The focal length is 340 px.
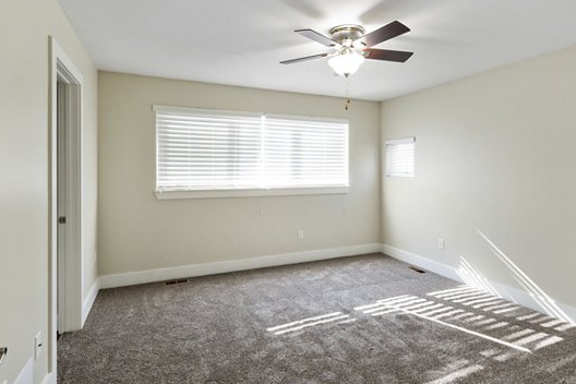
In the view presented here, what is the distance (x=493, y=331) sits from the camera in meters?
2.84

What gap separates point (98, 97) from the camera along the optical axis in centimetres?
388

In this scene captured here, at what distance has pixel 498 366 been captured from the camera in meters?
2.31

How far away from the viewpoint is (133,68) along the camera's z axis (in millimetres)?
3758

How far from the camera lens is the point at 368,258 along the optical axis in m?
5.18

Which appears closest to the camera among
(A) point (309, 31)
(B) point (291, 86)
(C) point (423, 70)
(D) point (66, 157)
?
(A) point (309, 31)

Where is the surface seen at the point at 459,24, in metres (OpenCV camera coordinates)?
(1.31, -1.28, 2.54)

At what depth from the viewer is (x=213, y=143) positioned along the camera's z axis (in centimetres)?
441

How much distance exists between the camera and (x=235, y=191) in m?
4.52

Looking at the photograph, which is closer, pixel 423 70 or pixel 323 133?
pixel 423 70

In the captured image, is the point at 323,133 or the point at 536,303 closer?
the point at 536,303

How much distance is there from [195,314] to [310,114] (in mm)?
3121

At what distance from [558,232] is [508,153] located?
90cm

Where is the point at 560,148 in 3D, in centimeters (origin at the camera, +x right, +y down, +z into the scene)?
(249, -39, 301)

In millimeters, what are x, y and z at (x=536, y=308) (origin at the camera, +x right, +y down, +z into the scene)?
(2447, 1144, 3264)

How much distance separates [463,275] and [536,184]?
55.4 inches

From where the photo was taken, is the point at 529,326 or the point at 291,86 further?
the point at 291,86

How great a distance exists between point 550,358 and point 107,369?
10.3 ft

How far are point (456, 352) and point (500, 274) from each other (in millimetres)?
1586

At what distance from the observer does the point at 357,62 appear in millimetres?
2561

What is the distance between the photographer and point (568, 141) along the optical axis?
9.66 feet

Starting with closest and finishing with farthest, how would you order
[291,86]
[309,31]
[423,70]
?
1. [309,31]
2. [423,70]
3. [291,86]

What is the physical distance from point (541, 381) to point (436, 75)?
311 cm
